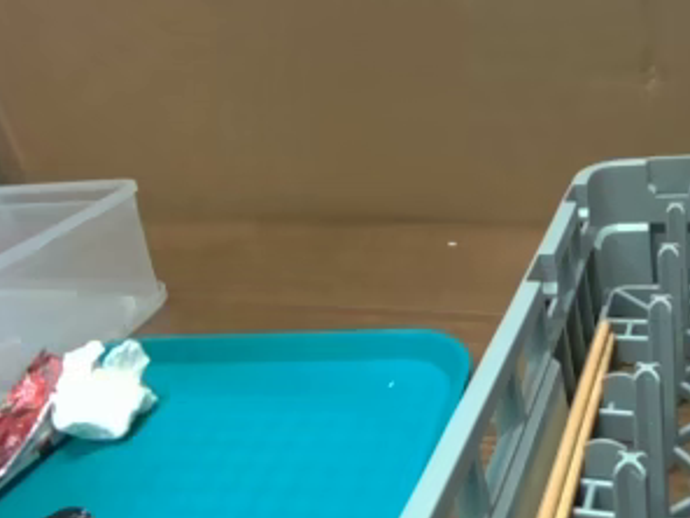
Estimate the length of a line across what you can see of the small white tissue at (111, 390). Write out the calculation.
Actual size: about 5.5 cm
Endpoints: (54, 390), (150, 390)
Size in the image = 150 - 54 = 96 px
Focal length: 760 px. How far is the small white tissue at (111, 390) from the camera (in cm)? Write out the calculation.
Distance from the camera = focal length * actual size / size in the image = 760 * 5.5 / 96 = 43.5 cm
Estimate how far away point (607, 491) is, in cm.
34.0
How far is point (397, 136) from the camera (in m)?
0.675
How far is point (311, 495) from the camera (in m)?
0.387
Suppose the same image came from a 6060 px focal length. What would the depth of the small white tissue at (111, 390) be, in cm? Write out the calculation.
Distance from the camera = focal length * actual size / size in the image = 6060 * 5.5 / 96 = 347.2 cm
